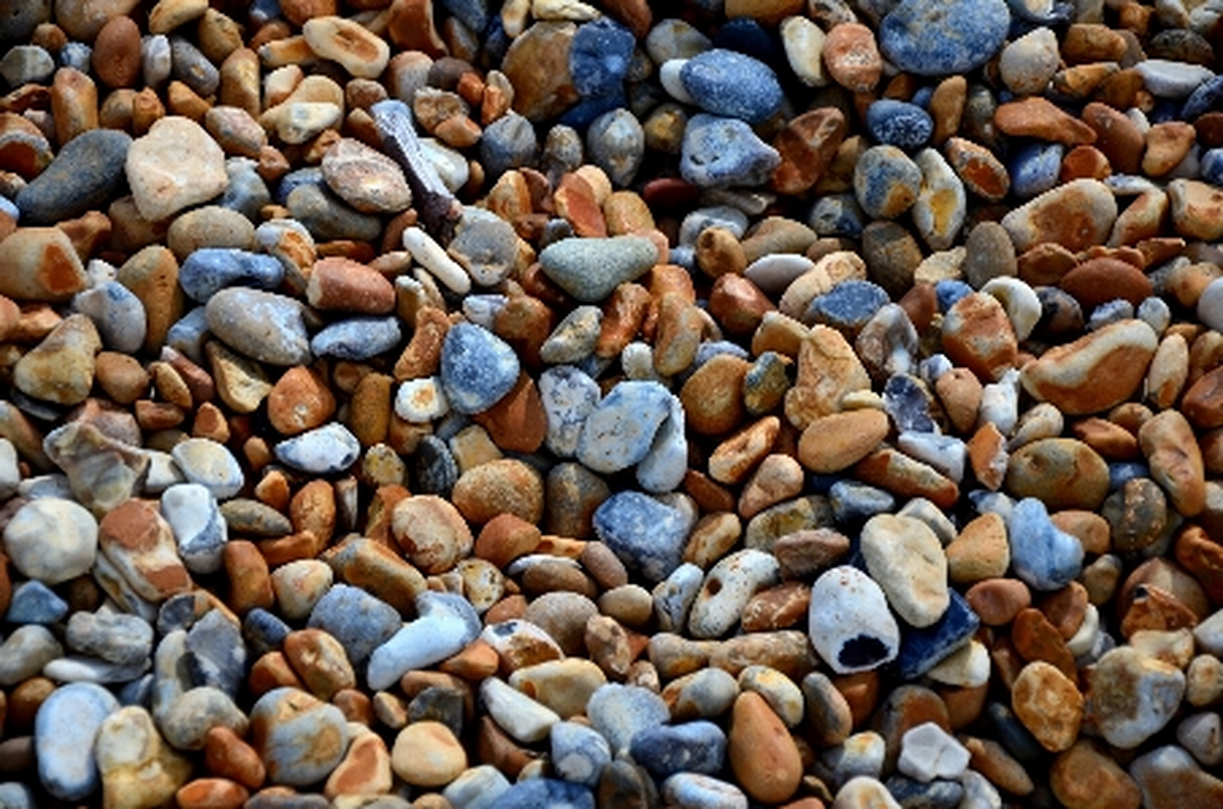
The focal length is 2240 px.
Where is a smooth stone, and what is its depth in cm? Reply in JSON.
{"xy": [596, 263], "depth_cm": 81.1}
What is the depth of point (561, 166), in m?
0.875
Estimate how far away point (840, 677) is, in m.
0.735
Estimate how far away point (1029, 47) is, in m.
0.867
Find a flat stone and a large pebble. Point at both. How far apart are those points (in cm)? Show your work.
Flat stone: at (174, 169), depth: about 82.0 cm
Large pebble: at (1094, 366), depth: about 78.9 cm
Offset across the image: about 33.7 cm
Depth offset = 82.0 - 78.9 = 3.1 cm
Straight-line distance = sqrt(offset across the image^2 + depth offset^2) = sqrt(33.7^2 + 3.1^2) = 33.8 cm
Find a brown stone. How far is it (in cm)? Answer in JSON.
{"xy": [1043, 123], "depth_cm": 86.0}
